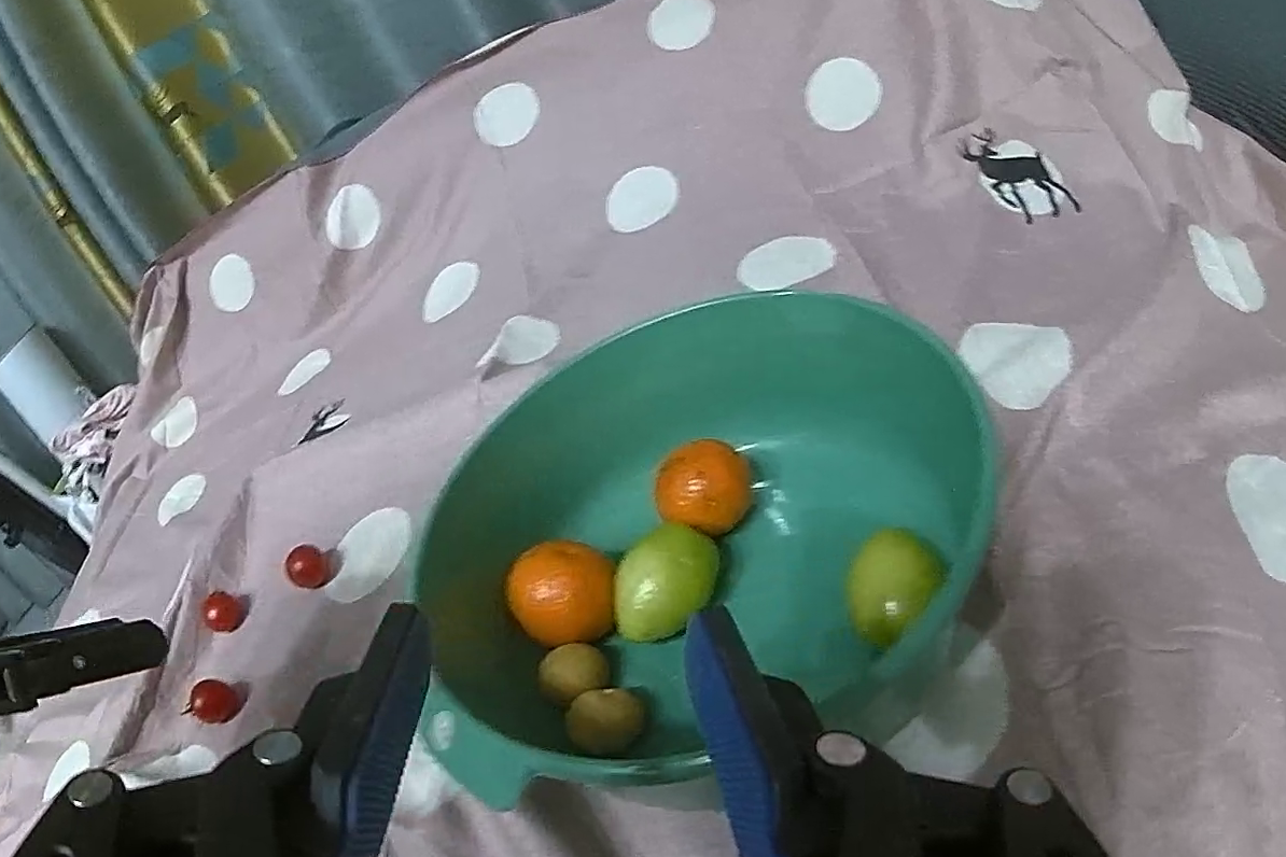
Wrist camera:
2.5 cm of clearance, enough for the round fruit at (x=561, y=585)? Return a boolean.
False
Distance of the green bowl at (x=861, y=424) relative to the round fruit at (x=561, y=585) (cm)? A rough figure will do.
Approx. 14 cm.
depth of the green bowl
Give it in cm. A rough figure will do.
Approx. 25 cm.
